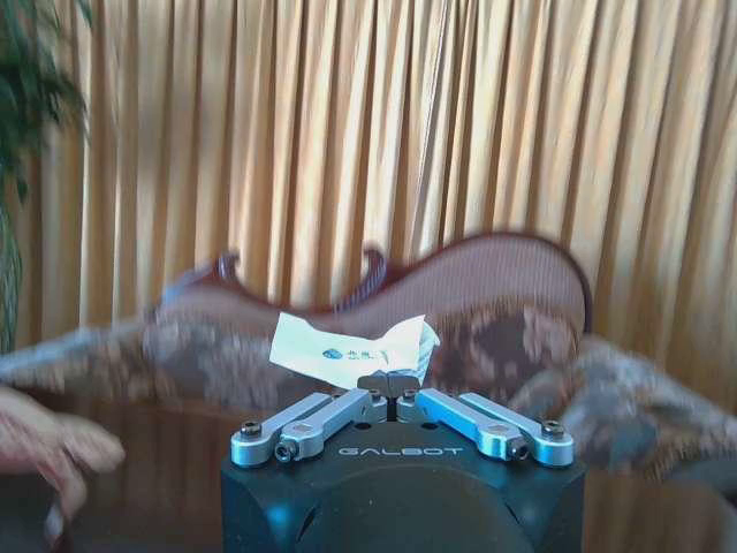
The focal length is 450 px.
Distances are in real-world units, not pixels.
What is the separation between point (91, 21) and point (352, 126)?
3.954 ft

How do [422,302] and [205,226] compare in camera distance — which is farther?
[205,226]

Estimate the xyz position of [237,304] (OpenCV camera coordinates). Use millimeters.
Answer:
(-483, 100, 1731)

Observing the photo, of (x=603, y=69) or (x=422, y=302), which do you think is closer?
(x=422, y=302)

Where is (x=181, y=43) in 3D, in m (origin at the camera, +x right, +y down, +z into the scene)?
(-0.909, -1.176, 2.228)

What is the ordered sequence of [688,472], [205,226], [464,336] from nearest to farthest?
[688,472] → [464,336] → [205,226]

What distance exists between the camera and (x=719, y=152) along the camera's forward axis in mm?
1999

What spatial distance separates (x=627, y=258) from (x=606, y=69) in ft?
2.842

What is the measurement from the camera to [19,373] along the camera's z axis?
123.4cm

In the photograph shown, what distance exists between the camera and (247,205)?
89.77 inches

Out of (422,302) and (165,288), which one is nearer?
(422,302)

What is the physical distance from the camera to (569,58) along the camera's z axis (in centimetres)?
204.2

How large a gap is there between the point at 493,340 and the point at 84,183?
2.229m

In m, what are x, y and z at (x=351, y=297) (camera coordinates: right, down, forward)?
(-0.045, 0.073, 1.727)

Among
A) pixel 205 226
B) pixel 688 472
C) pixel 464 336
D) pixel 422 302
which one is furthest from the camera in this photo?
pixel 205 226

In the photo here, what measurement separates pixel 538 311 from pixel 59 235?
2441 millimetres

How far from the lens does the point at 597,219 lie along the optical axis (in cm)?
208.1

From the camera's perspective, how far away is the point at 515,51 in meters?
2.069

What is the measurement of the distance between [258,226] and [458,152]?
3.457ft

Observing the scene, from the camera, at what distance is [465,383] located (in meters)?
1.370

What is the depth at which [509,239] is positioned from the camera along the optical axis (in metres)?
1.616

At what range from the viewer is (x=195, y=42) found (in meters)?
2.220

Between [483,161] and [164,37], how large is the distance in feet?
5.578
